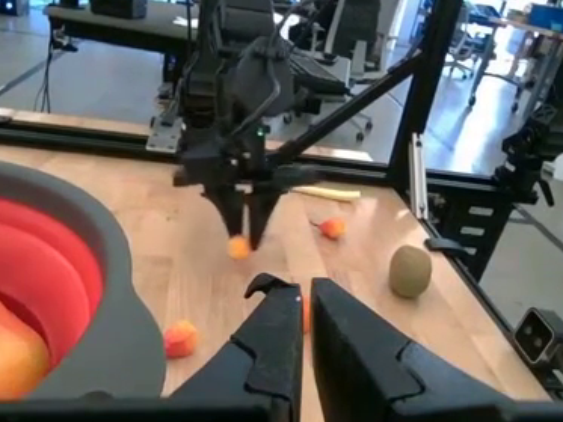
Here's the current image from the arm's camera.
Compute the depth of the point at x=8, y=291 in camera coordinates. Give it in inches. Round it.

About 9 inches.

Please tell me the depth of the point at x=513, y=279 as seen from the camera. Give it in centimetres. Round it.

About 242 centimetres.

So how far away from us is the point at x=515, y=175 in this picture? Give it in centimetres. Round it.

About 93 centimetres.

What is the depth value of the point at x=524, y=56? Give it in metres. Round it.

About 4.79 metres.

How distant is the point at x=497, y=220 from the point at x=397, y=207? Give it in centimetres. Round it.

About 25 centimetres.

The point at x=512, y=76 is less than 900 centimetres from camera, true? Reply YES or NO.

YES.

